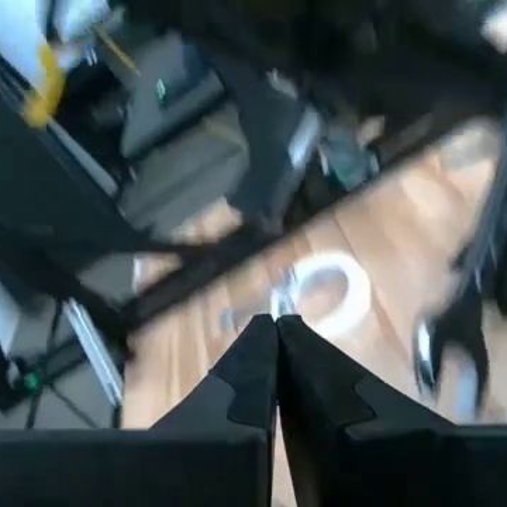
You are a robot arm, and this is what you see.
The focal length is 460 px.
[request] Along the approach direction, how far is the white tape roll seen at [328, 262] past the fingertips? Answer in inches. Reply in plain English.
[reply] Looking down the gripper's axis, the fingertips are behind the white tape roll seen at [328, 262] by 15.5 in.
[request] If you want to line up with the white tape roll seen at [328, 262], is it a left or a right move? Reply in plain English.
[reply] For alignment with the white tape roll seen at [328, 262], the direction of travel is right.
